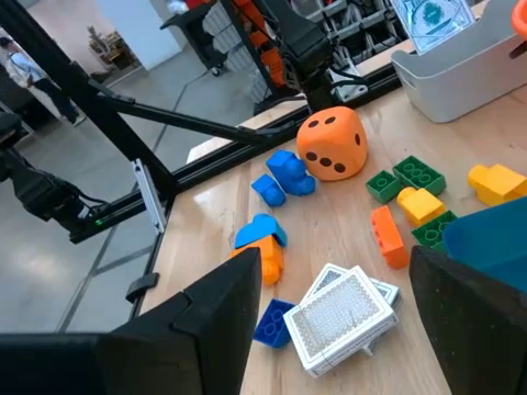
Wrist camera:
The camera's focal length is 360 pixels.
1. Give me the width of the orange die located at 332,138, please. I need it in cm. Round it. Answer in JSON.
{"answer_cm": 10}
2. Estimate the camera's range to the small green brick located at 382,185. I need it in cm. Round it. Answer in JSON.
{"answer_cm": 44}
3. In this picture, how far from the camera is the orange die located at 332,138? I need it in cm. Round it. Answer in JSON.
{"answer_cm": 48}
